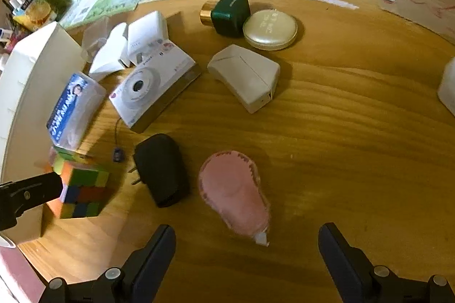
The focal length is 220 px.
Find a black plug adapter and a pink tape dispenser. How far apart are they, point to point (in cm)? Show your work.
Black plug adapter: pixel (161, 171), depth ≈ 16.8 cm
Pink tape dispenser: pixel (233, 192), depth ≈ 16.5 cm
Difference across the image ≈ 6.0 cm
Depth difference = 16.8 − 16.5 = 0.3 cm
Total distance = √(difference across the image² + depth difference²) = √(6.0² + 0.3²) = 6.0 cm
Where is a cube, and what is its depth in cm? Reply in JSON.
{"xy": [80, 187], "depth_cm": 16.5}
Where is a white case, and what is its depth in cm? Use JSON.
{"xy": [244, 81], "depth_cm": 16.8}
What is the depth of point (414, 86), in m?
0.170
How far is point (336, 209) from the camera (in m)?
0.168
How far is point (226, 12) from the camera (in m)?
0.168
